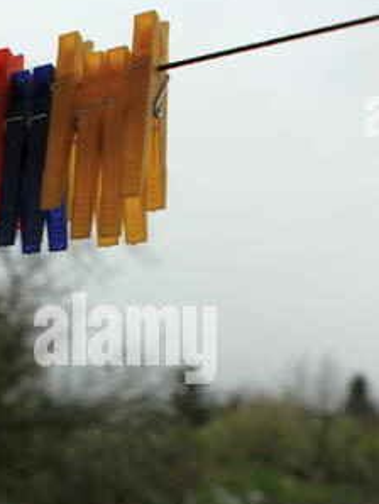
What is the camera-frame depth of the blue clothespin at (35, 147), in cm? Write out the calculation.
Edges: (42, 65), (30, 253)
Physical size across the line of sight ≈ 8.3 cm
Size in pixels = √((42 − 30)² + (253 − 65)²) = 188 px
Focal length ≈ 1100 px
Depth = focal length × physical size / size in pixels = 1100 × 8.3 / 188 = 48.6 cm
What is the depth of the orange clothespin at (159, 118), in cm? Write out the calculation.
Edges: (160, 21), (157, 211)
Physical size across the line of sight ≈ 8.4 cm
Size in pixels = √((160 − 157)² + (211 − 21)²) = 190 px
Depth = focal length × physical size / size in pixels = 1100 × 8.4 / 190 = 48.6 cm
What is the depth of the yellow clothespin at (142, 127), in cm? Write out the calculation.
Edges: (147, 12), (130, 244)
Physical size across the line of sight ≈ 9.7 cm
Size in pixels = √((147 − 130)² + (244 − 12)²) = 233 px
Depth = focal length × physical size / size in pixels = 1100 × 9.7 / 233 = 45.8 cm
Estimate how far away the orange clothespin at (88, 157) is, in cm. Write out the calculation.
Edges: (94, 52), (81, 239)
Physical size across the line of sight ≈ 8.1 cm
Size in pixels = √((94 − 81)² + (239 − 52)²) = 187 px
Depth = focal length × physical size / size in pixels = 1100 × 8.1 / 187 = 47.6 cm
